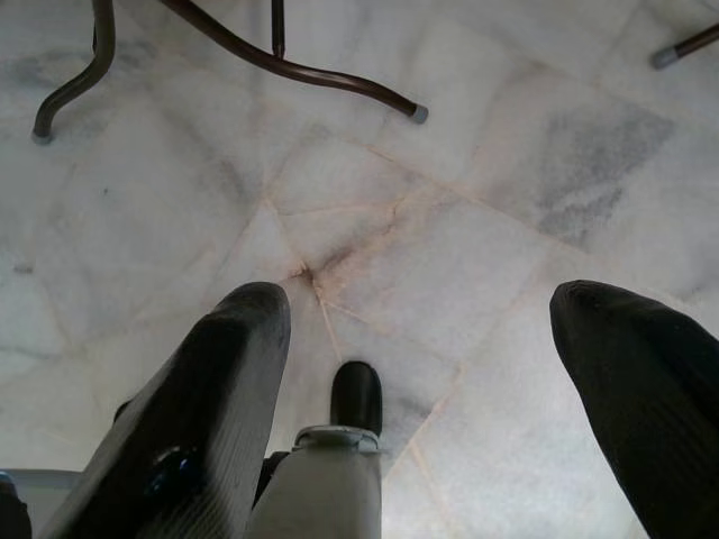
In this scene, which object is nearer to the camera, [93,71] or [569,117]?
[93,71]

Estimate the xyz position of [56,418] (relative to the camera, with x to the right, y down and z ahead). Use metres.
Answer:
(-0.456, 0.225, 0.678)

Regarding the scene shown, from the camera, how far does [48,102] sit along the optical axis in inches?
27.04

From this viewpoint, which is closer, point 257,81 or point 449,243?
point 449,243

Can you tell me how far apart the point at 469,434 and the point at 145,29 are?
34.66 inches

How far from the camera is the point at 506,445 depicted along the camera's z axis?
62.6cm

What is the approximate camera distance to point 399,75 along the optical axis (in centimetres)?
72.8

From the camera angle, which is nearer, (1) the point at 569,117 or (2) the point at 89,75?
(2) the point at 89,75

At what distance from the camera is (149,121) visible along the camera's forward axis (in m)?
0.761

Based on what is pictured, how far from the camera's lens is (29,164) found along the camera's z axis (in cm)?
77.0

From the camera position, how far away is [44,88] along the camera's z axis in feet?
2.684

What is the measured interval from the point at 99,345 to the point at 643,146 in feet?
2.887

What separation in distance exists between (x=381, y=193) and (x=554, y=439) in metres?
0.428

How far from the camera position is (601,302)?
0.288 ft

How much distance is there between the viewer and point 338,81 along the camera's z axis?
2.008ft

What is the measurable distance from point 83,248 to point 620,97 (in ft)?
2.882

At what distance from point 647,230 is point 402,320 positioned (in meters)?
0.380

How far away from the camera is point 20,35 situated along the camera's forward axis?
2.793 ft

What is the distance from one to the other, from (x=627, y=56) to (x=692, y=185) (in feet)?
0.748

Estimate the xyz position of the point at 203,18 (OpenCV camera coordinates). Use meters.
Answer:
(-0.181, -0.289, 0.519)

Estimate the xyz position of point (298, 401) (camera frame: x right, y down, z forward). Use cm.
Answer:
(-8.9, 19.2, 65.2)
